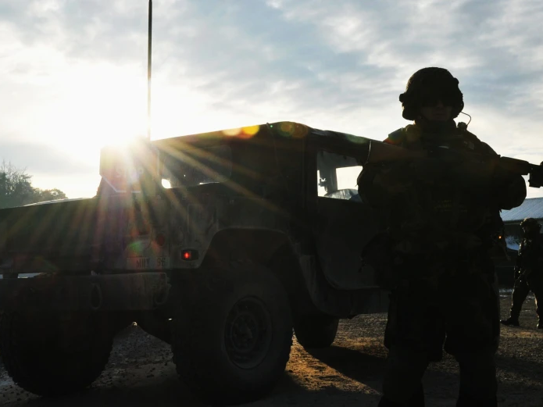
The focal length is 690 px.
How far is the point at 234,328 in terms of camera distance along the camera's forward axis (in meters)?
4.76

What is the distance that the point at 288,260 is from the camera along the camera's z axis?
17.6 ft

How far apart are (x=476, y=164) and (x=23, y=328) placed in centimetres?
361

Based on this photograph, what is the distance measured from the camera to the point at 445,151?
9.75 ft

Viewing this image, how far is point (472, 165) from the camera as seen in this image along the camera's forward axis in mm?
2955

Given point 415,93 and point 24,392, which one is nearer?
point 415,93

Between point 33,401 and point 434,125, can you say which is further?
point 33,401

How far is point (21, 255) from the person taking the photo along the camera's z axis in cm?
517

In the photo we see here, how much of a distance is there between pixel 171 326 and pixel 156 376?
160 cm

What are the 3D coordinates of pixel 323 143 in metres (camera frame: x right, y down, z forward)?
(0.43, -0.51, 5.76)

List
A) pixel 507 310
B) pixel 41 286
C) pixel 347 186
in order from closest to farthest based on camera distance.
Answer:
pixel 41 286, pixel 347 186, pixel 507 310

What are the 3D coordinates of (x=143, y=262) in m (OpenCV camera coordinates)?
(-0.85, 0.39, 4.55)

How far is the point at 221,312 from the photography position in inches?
179

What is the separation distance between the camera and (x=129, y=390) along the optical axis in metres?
5.39

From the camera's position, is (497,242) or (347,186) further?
(347,186)

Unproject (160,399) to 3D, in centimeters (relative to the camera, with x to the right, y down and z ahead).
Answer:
(-80, 142, 498)

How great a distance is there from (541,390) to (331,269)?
181cm

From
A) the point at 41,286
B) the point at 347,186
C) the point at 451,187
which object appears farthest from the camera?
the point at 347,186

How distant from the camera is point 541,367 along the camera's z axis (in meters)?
6.06

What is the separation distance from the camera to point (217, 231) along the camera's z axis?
4565 millimetres

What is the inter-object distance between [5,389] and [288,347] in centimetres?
247

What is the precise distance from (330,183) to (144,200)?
6.19 ft

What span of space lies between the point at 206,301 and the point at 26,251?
154cm
